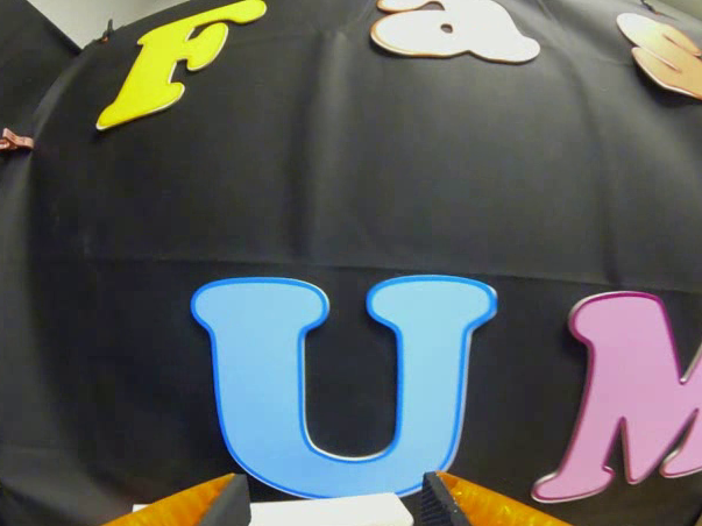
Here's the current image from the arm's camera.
How far does the camera sit from point [201, 482]? -> 15.6 inches.
I wonder if point [132, 404] is further away from the camera than point [607, 113]. Return a boolean. -> True
depth of point [334, 383] -> 14.8 inches.
Guess how far point [188, 391] is from the lens. -> 15.9 inches.
how far is it point [132, 404] to point [311, 279] -> 12.9 inches.
